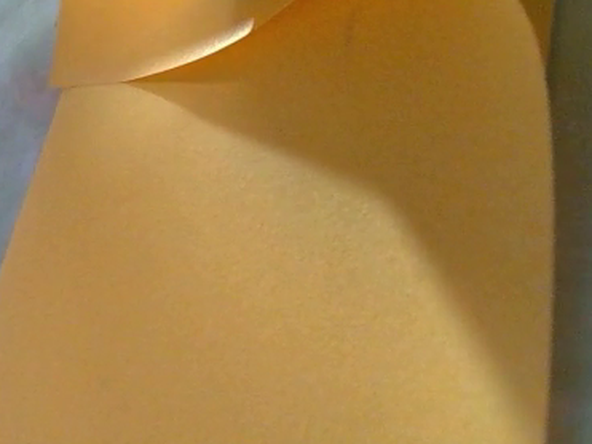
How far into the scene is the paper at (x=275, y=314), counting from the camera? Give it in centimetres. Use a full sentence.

The paper at (x=275, y=314) sits 6.9 cm from the camera.

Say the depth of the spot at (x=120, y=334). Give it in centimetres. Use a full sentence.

The spot at (x=120, y=334) has a depth from the camera of 8.8 cm.

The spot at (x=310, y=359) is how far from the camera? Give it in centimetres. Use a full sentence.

The distance from the camera to the spot at (x=310, y=359) is 6.4 cm.

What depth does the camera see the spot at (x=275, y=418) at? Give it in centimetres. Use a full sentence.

The spot at (x=275, y=418) has a depth from the camera of 6.5 cm.

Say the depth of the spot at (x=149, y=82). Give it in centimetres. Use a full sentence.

The depth of the spot at (x=149, y=82) is 10.1 cm.

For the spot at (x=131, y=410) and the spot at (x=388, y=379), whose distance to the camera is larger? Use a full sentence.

Seen from the camera, of the spot at (x=131, y=410) and the spot at (x=388, y=379) the further one is the spot at (x=131, y=410).

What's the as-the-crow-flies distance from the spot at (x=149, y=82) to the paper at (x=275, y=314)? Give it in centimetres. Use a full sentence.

The distance of the spot at (x=149, y=82) from the paper at (x=275, y=314) is about 5.1 cm.

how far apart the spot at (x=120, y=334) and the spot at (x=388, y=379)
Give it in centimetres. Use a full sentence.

The spot at (x=120, y=334) and the spot at (x=388, y=379) sit about 4.5 cm from each other.

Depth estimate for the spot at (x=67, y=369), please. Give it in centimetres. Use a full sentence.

The estimated depth of the spot at (x=67, y=369) from the camera is 9.5 cm.

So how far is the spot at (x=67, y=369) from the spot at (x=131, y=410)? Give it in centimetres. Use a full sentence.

The spot at (x=131, y=410) lies at a distance from the spot at (x=67, y=369) of about 1.9 cm.

